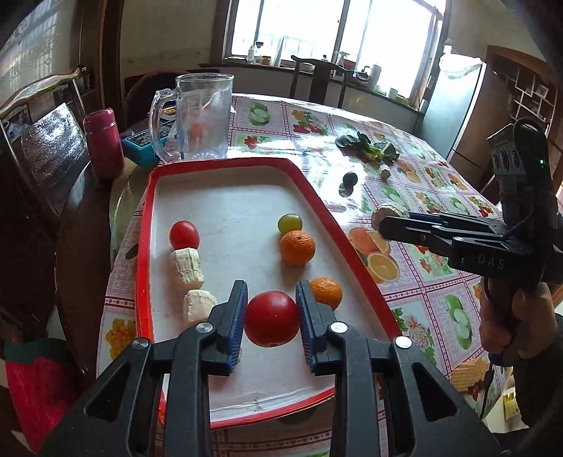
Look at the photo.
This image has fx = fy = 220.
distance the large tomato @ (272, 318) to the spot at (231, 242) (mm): 139
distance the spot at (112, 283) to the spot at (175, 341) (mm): 159
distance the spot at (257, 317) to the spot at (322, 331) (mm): 40
